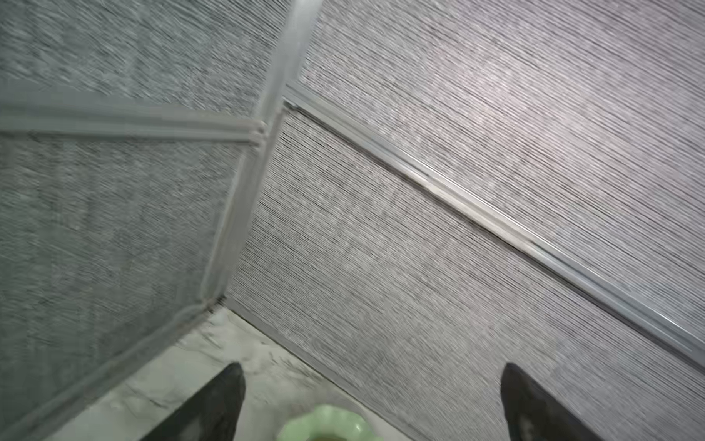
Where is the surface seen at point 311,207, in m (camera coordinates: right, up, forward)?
(-0.081, 0.024, 0.529)

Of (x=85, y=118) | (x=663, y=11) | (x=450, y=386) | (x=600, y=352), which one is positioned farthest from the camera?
(x=450, y=386)

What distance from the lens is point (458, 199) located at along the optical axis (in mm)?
418

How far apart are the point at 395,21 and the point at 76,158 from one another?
43.0cm

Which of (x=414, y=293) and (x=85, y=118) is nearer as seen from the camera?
(x=85, y=118)

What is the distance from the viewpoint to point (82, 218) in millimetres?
322

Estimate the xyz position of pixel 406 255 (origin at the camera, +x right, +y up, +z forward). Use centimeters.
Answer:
(10.7, -6.4, 49.5)

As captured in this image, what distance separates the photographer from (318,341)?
0.608 metres

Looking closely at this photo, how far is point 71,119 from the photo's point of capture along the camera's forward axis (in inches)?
10.21

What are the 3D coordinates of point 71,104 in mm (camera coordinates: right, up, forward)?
(-255, 98, 254)

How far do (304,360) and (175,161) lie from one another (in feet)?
1.507

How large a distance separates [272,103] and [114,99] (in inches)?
9.13

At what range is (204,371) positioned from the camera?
1.593 feet

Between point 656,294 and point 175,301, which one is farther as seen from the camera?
point 175,301

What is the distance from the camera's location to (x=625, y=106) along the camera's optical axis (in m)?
0.340

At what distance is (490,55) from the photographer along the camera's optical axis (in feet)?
1.221

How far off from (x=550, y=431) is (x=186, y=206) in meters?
0.517

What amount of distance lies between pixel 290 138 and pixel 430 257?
34.0cm

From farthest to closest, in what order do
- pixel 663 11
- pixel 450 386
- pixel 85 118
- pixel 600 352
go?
pixel 450 386 → pixel 600 352 → pixel 663 11 → pixel 85 118

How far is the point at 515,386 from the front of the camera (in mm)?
79

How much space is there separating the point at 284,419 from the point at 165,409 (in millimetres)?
192

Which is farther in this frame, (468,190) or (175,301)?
(175,301)

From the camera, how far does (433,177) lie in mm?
425
